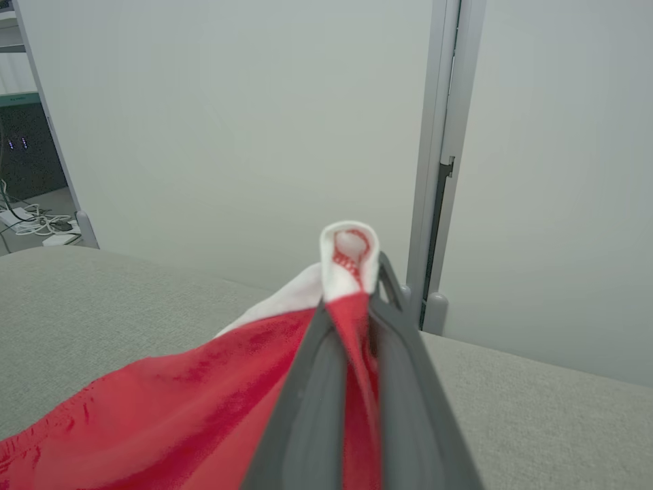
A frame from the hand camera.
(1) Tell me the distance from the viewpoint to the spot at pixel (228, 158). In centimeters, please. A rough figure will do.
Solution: It's 71cm away.
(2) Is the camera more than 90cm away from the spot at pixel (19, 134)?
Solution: Yes
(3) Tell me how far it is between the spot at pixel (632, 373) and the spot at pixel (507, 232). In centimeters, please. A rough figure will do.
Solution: Around 33cm, point to point.
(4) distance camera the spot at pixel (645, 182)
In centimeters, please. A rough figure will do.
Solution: Around 39cm.
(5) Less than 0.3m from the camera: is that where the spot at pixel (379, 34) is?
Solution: No
